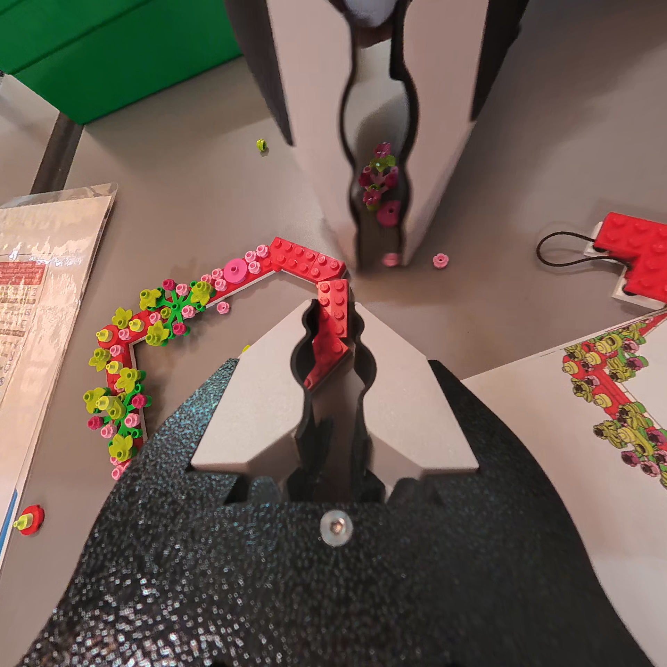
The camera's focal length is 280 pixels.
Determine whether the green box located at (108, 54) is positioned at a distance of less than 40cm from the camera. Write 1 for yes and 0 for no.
1

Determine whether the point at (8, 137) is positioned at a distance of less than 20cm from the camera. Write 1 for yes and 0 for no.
0

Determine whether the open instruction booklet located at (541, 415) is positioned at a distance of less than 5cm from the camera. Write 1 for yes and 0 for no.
0

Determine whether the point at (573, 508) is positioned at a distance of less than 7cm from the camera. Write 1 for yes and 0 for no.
0

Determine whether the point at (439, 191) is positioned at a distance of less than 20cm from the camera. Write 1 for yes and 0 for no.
1

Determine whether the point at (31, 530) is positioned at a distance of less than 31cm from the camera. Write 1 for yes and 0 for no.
1

